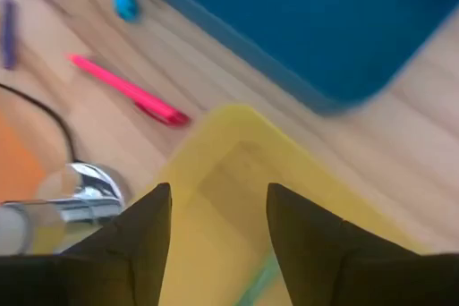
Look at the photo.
**How far are the tips of the gripper jaws from the pink marker at pixel column 129, row 90?
A: 173 millimetres B: 107 millimetres**
A: 173 millimetres

